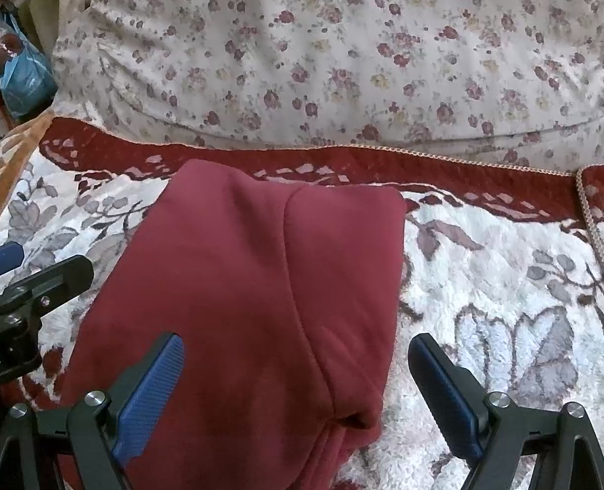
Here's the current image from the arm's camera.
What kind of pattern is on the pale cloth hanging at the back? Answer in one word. Floral
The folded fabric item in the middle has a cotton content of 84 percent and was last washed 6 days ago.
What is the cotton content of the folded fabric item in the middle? The folded fabric item has a cotton content of 84 percent.
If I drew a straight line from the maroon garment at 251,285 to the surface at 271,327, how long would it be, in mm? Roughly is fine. ~30 millimetres
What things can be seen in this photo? There is a folded dark red cloth item, a patterned rug or blanket, a pale printed cloth behind it, a blue plastic bag and some gripper fingers.
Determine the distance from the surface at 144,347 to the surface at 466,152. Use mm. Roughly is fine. ~445 millimetres
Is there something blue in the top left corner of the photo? Yes, a blue plastic bag.
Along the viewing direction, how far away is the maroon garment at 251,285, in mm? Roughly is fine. ~164 millimetres
